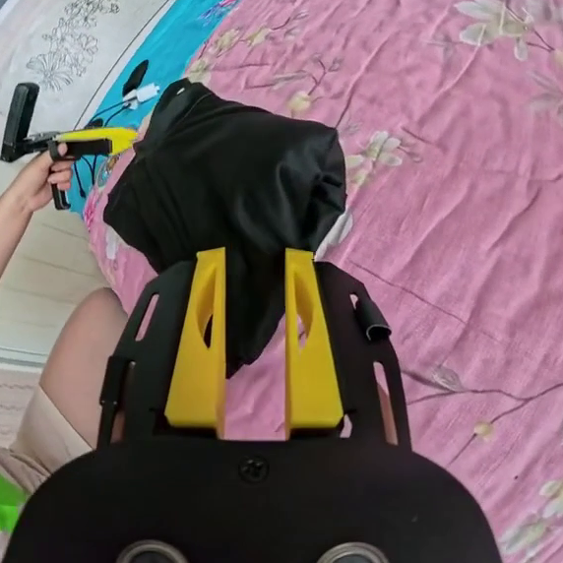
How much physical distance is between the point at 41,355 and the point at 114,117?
1475mm

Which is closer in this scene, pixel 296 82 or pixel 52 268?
pixel 296 82

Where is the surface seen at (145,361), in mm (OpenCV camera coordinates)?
(-38, 24, 71)

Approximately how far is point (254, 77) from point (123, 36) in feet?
2.915

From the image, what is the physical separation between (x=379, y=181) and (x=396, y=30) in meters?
0.226

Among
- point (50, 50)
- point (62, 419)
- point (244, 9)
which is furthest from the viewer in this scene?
point (50, 50)

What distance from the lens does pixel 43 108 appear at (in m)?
0.634

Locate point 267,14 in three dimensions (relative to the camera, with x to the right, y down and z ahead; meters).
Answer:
(-0.012, -0.518, 0.381)

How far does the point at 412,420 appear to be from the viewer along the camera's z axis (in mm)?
171

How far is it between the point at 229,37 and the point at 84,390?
2.520 ft

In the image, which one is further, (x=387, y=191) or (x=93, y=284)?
(x=93, y=284)

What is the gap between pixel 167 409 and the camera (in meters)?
0.061

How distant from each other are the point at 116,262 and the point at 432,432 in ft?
1.647

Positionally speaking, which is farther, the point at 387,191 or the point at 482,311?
the point at 387,191

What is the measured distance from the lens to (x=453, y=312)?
0.573 ft

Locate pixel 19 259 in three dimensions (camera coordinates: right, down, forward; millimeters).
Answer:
(-1249, -73, 941)

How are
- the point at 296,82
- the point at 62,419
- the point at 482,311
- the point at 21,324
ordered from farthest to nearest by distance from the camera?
the point at 21,324 > the point at 62,419 > the point at 296,82 > the point at 482,311

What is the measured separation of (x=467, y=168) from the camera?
0.186 meters

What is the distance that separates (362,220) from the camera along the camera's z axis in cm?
21.9

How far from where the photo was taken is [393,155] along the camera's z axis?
0.219 metres

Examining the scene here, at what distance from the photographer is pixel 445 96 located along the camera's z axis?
0.204 m

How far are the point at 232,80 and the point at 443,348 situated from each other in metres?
0.478

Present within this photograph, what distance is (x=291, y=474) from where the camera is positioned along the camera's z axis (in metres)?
0.048
